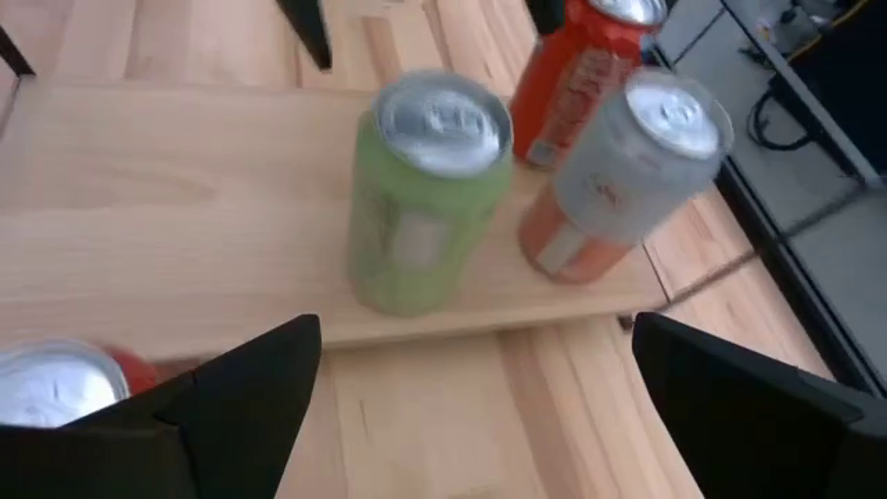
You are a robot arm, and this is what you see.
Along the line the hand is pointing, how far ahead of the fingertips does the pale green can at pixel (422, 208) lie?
The pale green can at pixel (422, 208) is 8.3 centimeters ahead.
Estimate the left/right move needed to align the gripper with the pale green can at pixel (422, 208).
1.8 centimeters to the left to line up with the pale green can at pixel (422, 208).
